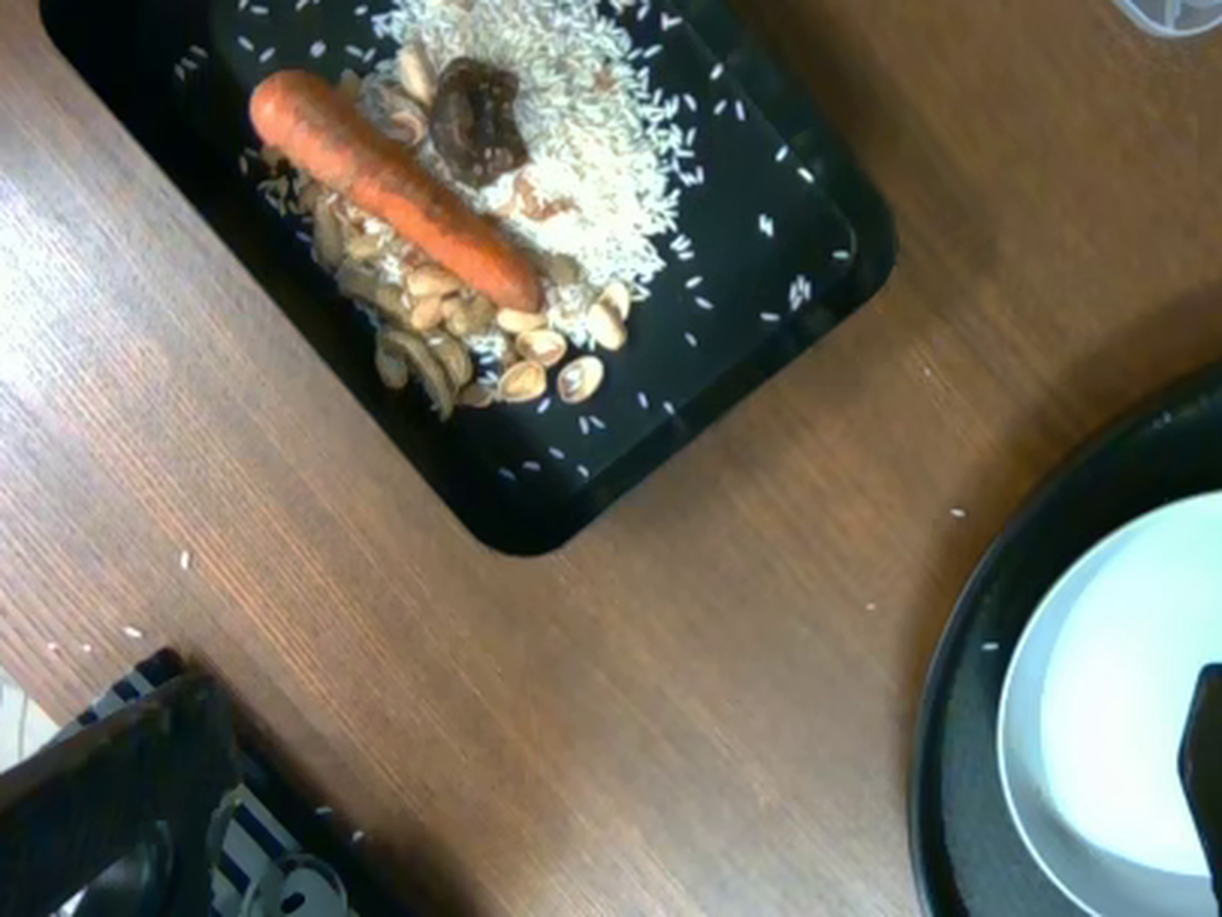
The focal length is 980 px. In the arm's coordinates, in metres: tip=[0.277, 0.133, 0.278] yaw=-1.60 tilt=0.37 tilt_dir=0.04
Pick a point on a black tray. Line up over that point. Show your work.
Black tray: pixel (523, 475)
Spot straight below the gripper: (734, 406)
Gap right in the picture ≈ -0.083 m
Gap up in the picture ≈ -0.030 m
Picture right, in the arm's axes = (cos(yaw), sin(yaw)) = (cos(-1.60), sin(-1.60)) = (-0.029, -1.000)
Picture up, in the arm's axes = (-sin(yaw), cos(yaw)) = (1.000, -0.029)
Move = gap right * picture right + gap up * picture up = -0.083 * (-0.029, -1.000) + (-0.030) * (1.000, -0.029) = (-0.028, 0.084) m
Goal = tip + move = (0.277, 0.133) + (-0.028, 0.084) = (0.249, 0.217) m
Distance to move = sqrt((-0.028)^2 + 0.084^2) = 0.089 m
Already lined up (within 0.02 m)? 0.089 >= 0.02, so no
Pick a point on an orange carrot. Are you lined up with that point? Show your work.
Orange carrot: pixel (309, 122)
Spot straight below the gripper: (734, 406)
Gap right in the picture ≈ -0.149 m
Gap up in the picture ≈ 0.100 m
Picture right, in the arm's axes = (cos(yaw), sin(yaw)) = (cos(-1.60), sin(-1.60)) = (-0.029, -1.000)
Picture up, in the arm's axes = (-sin(yaw), cos(yaw)) = (1.000, -0.029)
Move = gap right * picture right + gap up * picture up = -0.149 * (-0.029, -1.000) + 0.100 * (1.000, -0.029) = (0.104, 0.146) m
Goal = tip + move = (0.277, 0.133) + (0.104, 0.146) = (0.381, 0.279) m
Distance to move = sqrt(0.104^2 + 0.146^2) = 0.179 m
Lined up (within 0.02 m)? 0.179 >= 0.02, so no
